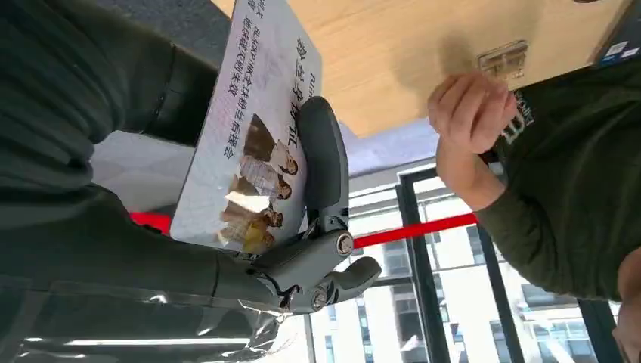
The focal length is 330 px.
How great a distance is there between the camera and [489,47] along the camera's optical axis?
0.402m

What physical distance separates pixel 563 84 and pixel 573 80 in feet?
0.066

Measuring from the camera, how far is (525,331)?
10.059ft

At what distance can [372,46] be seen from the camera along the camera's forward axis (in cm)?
36.2

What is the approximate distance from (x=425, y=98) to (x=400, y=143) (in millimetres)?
2272

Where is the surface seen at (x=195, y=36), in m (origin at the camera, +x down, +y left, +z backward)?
(-0.576, 0.491, -1.271)

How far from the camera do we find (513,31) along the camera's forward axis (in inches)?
14.89

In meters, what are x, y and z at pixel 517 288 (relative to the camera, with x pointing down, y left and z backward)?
(1.026, -1.921, -3.183)

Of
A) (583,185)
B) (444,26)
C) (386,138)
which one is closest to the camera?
(444,26)

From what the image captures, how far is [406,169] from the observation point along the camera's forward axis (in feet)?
10.978

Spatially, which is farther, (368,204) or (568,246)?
(368,204)

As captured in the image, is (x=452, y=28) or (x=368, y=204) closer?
(x=452, y=28)

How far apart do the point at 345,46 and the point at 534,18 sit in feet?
0.708

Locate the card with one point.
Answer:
(250, 144)

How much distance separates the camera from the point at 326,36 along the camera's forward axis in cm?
33.7

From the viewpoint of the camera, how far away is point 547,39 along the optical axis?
0.403 m

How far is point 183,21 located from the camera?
1.187 metres

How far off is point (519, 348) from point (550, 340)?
10.96 inches
